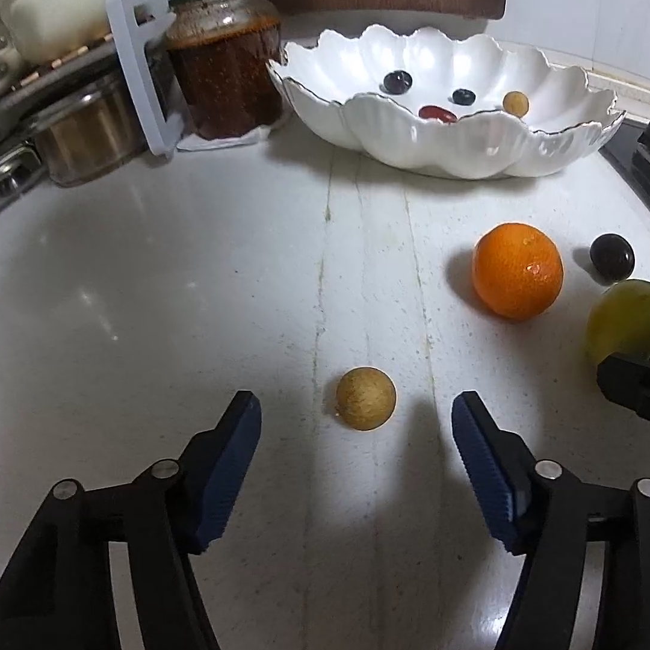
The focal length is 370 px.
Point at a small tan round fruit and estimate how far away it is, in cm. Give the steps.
Pixel: (365, 391)
Edge pixels: (366, 367), (366, 430)
Span in the image = 430 - 367 = 63 px
True span ≈ 2.3 cm
Depth = focal length · true span / span in the image = 370 · 2.3 / 63 = 13.5 cm
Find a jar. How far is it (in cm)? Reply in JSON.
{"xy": [224, 35], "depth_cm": 22.0}
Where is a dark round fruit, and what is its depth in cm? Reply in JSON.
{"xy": [612, 255], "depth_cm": 16.8}
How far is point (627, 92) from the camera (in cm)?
35.3
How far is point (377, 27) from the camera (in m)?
0.324
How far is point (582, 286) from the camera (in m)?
0.179
